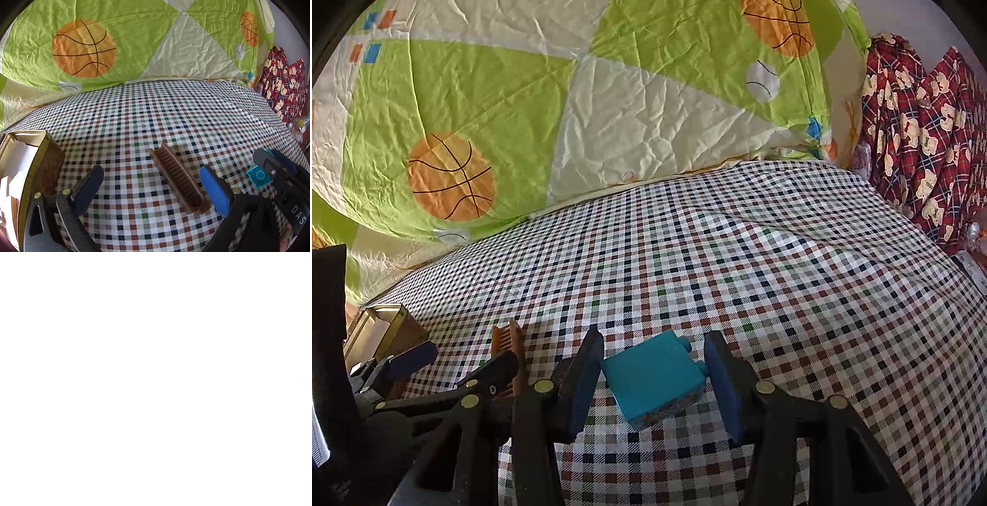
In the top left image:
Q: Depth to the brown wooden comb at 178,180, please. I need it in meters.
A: 0.116
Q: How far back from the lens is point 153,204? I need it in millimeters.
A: 110
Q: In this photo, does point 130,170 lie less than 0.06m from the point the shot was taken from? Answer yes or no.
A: no
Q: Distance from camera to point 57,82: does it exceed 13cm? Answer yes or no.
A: yes
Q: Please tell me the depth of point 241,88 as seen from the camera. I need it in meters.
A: 0.309
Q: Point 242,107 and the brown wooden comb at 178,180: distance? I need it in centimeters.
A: 27.4
